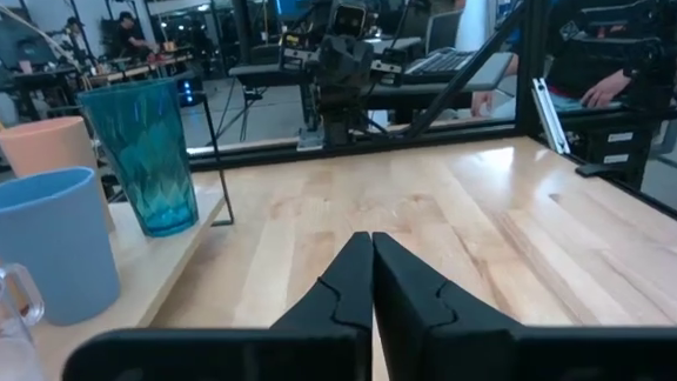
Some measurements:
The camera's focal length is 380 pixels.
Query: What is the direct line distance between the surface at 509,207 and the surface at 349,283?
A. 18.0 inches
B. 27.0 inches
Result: A.
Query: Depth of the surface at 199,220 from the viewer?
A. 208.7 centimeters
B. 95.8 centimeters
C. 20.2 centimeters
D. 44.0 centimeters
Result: D.
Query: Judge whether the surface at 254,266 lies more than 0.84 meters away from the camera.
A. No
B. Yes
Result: A.
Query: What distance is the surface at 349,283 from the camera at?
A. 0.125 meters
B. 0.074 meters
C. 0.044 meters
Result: B.
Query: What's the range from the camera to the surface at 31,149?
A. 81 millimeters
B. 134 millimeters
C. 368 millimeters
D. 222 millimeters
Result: C.
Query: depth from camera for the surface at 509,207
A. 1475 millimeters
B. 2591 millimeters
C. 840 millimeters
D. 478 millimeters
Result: D.
